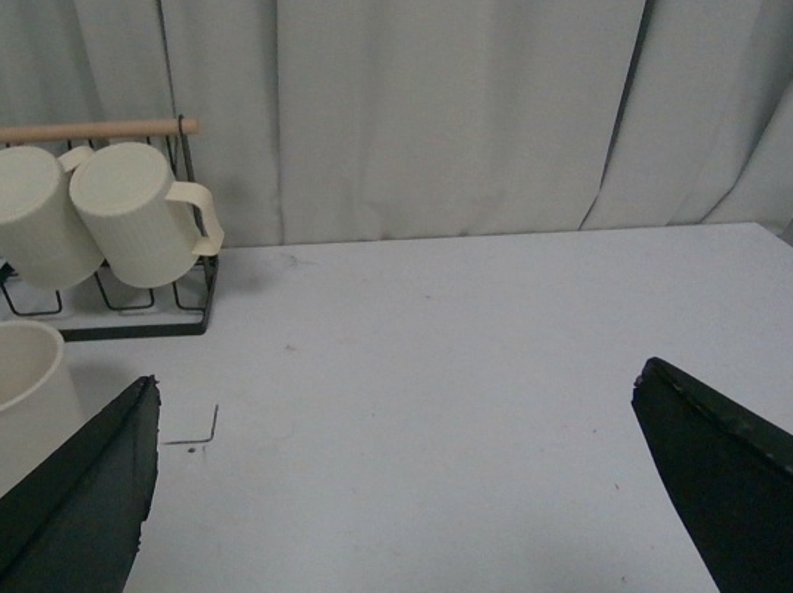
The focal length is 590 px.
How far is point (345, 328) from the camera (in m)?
0.527
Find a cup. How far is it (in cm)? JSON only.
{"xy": [128, 196], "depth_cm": 42.1}
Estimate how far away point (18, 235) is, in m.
0.423
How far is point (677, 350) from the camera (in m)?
0.495
